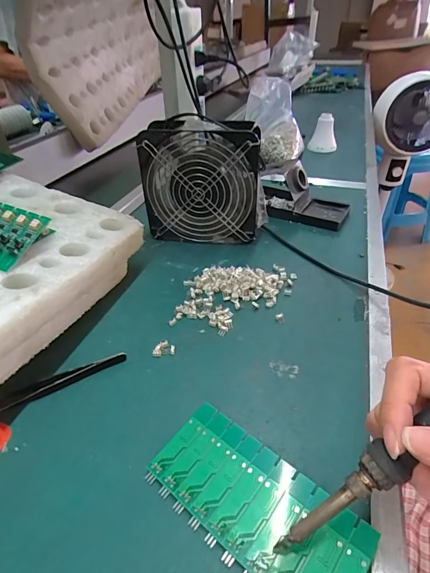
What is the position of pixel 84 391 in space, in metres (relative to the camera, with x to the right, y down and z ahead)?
(-0.113, 0.090, 0.301)

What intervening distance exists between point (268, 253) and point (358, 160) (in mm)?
503

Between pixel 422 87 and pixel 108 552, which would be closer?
pixel 108 552

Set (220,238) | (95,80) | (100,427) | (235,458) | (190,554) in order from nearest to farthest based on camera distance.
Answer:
1. (190,554)
2. (235,458)
3. (100,427)
4. (220,238)
5. (95,80)

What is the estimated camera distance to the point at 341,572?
19.4 cm

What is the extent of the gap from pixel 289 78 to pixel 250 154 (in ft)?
3.793

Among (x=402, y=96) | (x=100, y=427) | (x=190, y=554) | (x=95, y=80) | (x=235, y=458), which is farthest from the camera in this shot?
(x=402, y=96)

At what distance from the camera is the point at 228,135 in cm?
40.4

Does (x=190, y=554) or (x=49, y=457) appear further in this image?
(x=49, y=457)

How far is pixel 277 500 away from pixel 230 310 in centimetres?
19.0

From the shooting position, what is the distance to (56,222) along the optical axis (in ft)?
1.240

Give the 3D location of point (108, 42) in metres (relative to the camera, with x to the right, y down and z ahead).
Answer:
(-0.231, -0.531, 0.760)

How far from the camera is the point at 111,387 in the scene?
305 millimetres

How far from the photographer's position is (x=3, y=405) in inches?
11.53

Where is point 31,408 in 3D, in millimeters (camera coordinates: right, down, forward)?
(-152, 101, 290)

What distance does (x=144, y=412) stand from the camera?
11.27 inches

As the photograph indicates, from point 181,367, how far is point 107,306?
0.404ft

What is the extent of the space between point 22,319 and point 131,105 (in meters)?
0.731

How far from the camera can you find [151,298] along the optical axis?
404 mm

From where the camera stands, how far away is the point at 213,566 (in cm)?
20.5

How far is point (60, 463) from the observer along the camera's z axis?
0.255 m

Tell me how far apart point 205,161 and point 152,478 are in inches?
13.22

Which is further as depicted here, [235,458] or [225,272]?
[225,272]
